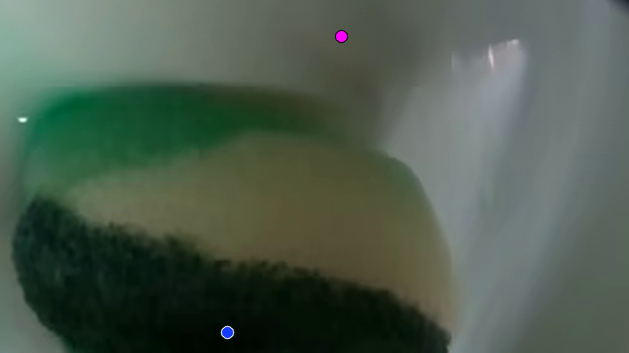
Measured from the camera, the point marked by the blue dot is 75 millimetres away.
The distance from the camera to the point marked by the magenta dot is 90 millimetres.
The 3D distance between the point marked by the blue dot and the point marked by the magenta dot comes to 43 millimetres.
